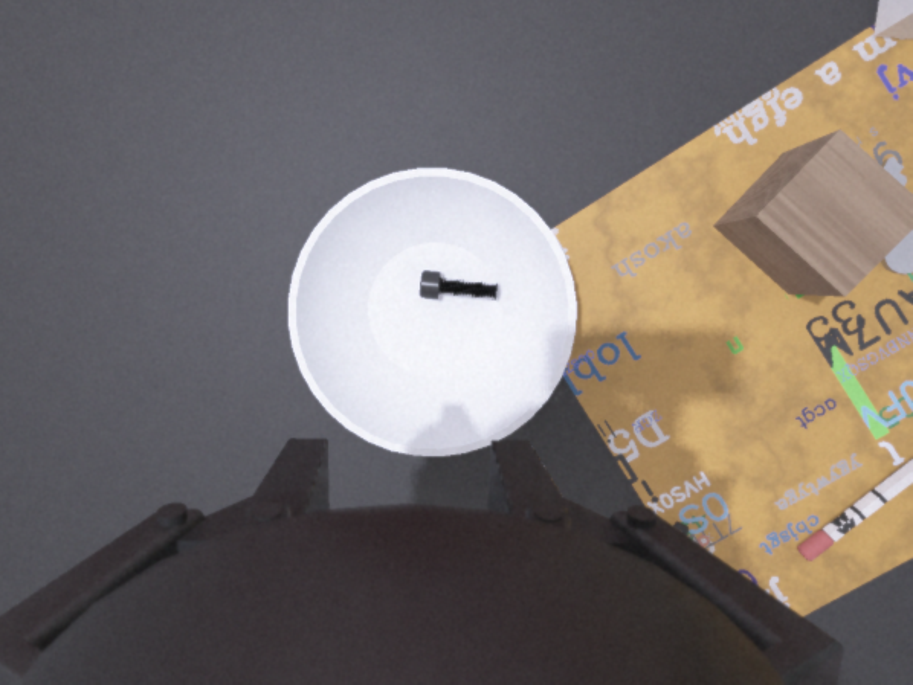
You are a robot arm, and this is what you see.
Do we move right or left to line up with the block at (820, 217)?
Right.
Is the bolt positioned to the left or right of the gripper in this frame?
Right.
How far is the bolt in front of your fingers, counting only the gripper's forward direction (cm)?
About 14.0 cm.
I'd like to know the vertical offset, gripper frame, from my fingers' line to the bolt. [cm]
Up 1.6 cm.
For alignment with the spot at pixel (806, 586), would you move the gripper left or right?
Right.
